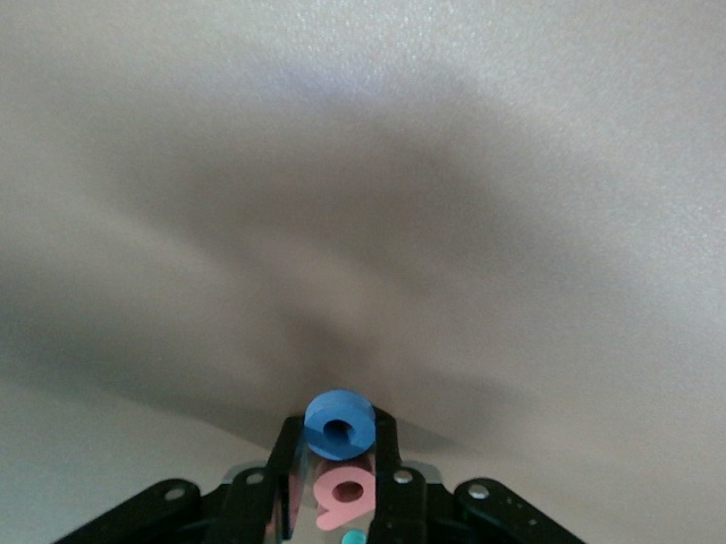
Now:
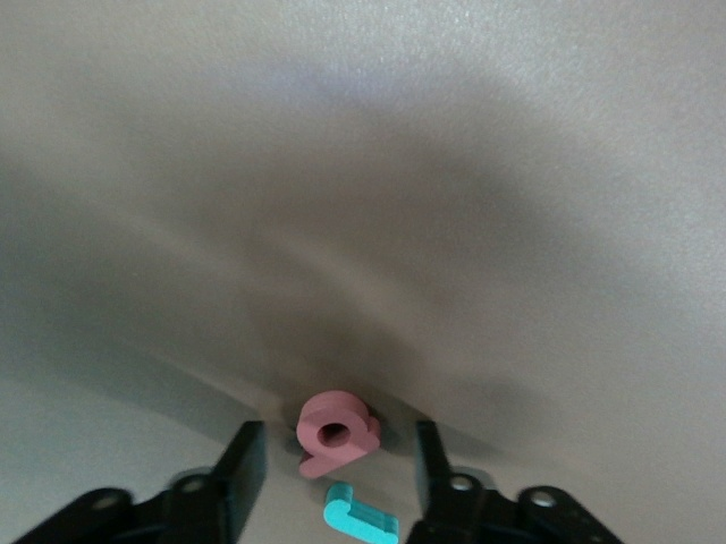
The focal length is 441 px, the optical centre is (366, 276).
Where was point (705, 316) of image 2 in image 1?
[675, 373]
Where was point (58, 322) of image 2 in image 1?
[87, 402]
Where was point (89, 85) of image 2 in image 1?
[116, 201]
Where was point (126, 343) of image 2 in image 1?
[151, 418]
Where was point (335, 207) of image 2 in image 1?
[342, 296]
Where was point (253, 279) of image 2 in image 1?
[269, 359]
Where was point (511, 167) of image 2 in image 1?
[498, 257]
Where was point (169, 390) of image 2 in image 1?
[192, 457]
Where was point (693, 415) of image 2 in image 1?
[671, 456]
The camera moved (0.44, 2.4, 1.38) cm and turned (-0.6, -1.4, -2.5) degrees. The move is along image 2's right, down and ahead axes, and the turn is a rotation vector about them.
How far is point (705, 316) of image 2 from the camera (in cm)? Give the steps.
Match in image 1: (675, 373)
Lens distortion: small
Corrected for the turn = (675, 373) rotated by (0.6, 1.4, 2.5) degrees = (686, 384)
Shift in y = 384 - 316 = 68 px
Pixels from centre = 384 - 276 = 108 px
Depth = (focal length * move down - pixels from centre * move ahead) / shift = (441 * 2.4 - 108 * 1.38) / 68 = (1058.4 - 149.04) / 68 = 909.36 / 68 = 13.4 cm
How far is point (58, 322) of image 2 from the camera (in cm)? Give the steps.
Match in image 1: (87, 402)
Lens distortion: small
Corrected for the turn = (87, 402) rotated by (0.6, 1.4, 2.5) degrees = (98, 383)
Shift in y = 383 - 322 = 61 px
Pixels from centre = 383 - 276 = 107 px
Depth = (focal length * move down - pixels from centre * move ahead) / shift = (441 * 2.4 - 107 * 1.38) / 61 = (1058.4 - 147.66) / 61 = 910.74 / 61 = 14.9 cm
